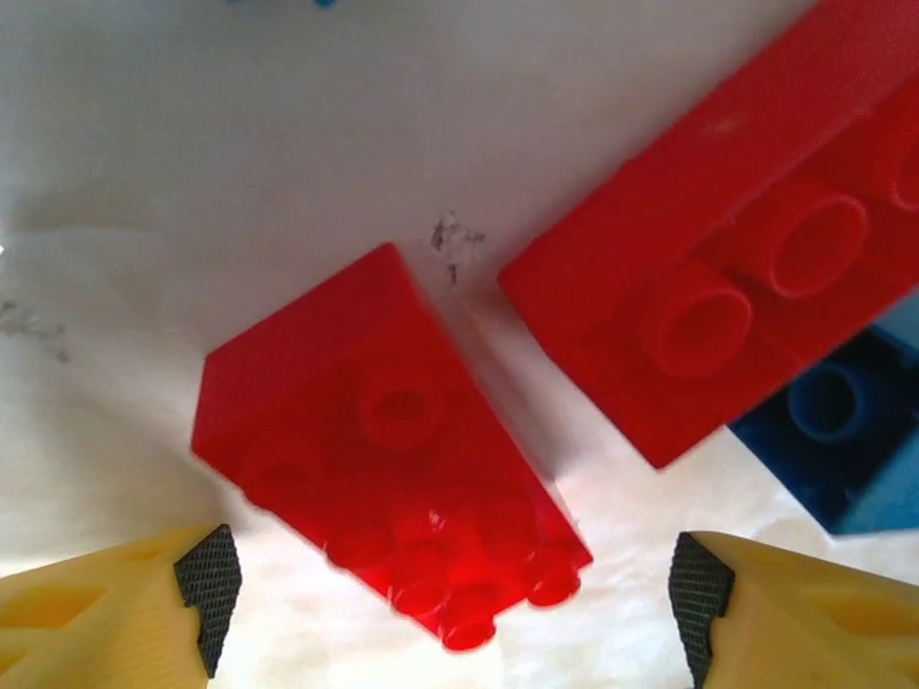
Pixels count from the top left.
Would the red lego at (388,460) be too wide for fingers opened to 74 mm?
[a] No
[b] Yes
[a]
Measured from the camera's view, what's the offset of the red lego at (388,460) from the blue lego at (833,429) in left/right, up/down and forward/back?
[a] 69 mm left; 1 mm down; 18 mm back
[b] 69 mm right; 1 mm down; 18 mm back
[a]
